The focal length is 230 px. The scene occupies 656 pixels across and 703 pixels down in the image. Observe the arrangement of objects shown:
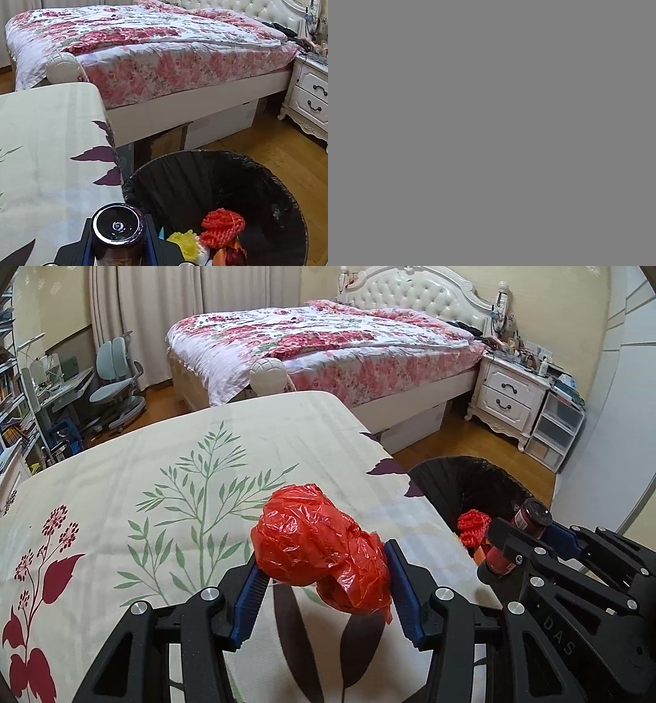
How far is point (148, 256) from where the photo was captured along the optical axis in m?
0.08

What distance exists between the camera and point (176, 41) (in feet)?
2.81

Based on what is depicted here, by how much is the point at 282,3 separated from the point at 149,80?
1756 mm

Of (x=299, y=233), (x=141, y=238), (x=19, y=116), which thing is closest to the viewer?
(x=141, y=238)

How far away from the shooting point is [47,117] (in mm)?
303

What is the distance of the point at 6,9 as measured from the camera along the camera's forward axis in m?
1.99

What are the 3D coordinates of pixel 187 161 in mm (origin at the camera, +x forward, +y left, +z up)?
(370, -38, -44)

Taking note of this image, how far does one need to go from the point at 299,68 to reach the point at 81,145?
67.58 inches

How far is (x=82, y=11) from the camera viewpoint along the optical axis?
184.7 centimetres

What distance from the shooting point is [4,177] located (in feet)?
0.66

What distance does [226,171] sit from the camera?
379 millimetres

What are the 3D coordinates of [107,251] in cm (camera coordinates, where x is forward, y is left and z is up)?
(8.5, 2.2, -4.8)

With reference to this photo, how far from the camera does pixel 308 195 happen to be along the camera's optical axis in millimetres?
1101

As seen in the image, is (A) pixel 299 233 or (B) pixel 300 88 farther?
(B) pixel 300 88

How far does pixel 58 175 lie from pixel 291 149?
1.57m

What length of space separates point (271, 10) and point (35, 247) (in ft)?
7.65

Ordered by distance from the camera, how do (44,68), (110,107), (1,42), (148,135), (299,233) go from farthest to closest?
(1,42) > (148,135) > (110,107) > (44,68) > (299,233)

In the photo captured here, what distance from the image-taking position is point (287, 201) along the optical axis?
310mm

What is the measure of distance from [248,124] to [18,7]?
2.69 metres

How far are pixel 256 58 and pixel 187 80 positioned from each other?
517 millimetres

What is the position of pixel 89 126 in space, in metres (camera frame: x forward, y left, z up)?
(0.292, 0.095, 0.009)

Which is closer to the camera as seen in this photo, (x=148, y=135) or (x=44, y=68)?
(x=44, y=68)
